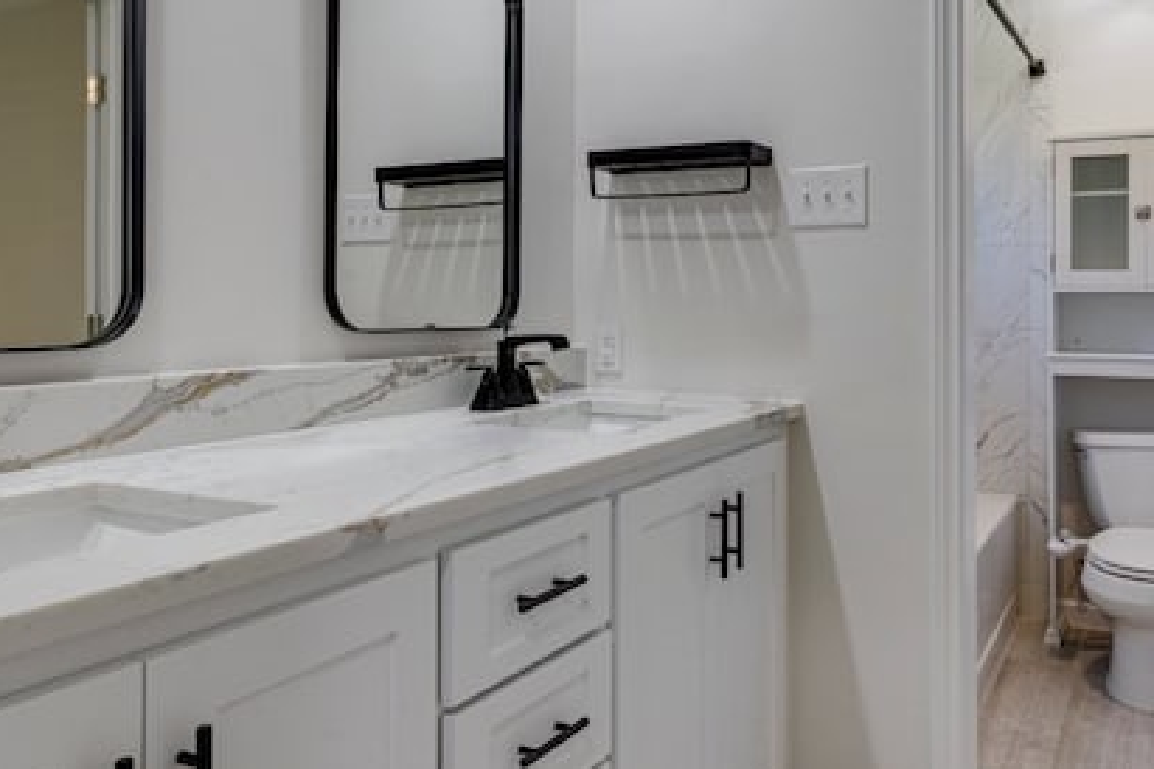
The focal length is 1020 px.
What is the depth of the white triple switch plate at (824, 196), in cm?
203.7
